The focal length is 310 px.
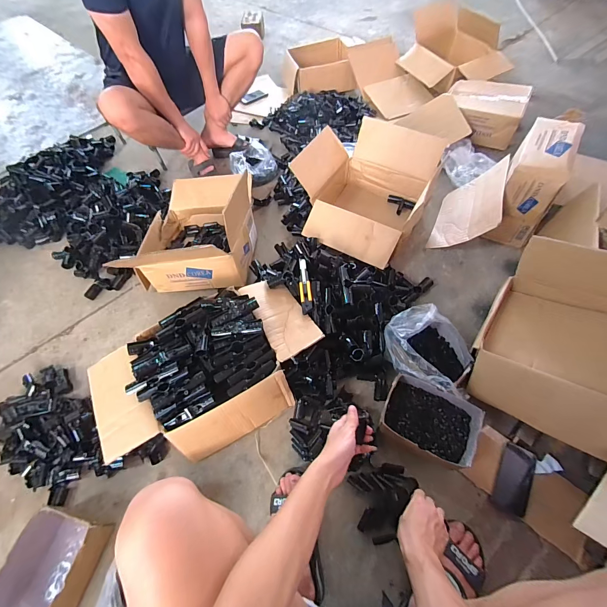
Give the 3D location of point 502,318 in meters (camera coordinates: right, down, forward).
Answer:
(0.577, 0.043, 0.900)

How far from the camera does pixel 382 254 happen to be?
0.990 metres

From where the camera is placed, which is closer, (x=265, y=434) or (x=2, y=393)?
(x=265, y=434)

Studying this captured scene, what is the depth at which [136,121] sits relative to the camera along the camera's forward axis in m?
1.075

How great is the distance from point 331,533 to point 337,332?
1.526 ft

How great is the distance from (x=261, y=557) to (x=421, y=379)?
53.8 centimetres

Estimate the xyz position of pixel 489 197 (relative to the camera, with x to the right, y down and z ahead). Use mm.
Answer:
(617, -352, 1029)

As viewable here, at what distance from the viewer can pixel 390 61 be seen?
1.805 m

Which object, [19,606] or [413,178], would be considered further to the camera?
[413,178]

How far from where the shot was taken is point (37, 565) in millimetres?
691

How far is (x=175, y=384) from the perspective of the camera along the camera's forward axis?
726mm

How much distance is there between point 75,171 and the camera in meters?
1.411

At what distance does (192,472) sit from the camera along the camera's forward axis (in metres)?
0.783

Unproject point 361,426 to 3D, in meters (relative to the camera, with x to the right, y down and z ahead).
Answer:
(0.115, 0.241, 0.610)

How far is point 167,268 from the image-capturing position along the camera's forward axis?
968 mm

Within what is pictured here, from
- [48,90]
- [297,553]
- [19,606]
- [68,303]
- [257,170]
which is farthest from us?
[48,90]

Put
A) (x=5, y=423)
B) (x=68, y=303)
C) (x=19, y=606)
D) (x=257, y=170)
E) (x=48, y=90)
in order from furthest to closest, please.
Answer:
(x=48, y=90) > (x=257, y=170) > (x=68, y=303) > (x=5, y=423) > (x=19, y=606)

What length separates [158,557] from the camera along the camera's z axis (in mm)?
357

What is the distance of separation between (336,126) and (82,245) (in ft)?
4.175

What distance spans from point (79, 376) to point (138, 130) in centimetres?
84.8

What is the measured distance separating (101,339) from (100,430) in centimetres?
38.3

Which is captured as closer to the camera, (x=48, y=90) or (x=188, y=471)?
(x=188, y=471)

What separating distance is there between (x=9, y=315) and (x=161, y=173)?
847 mm
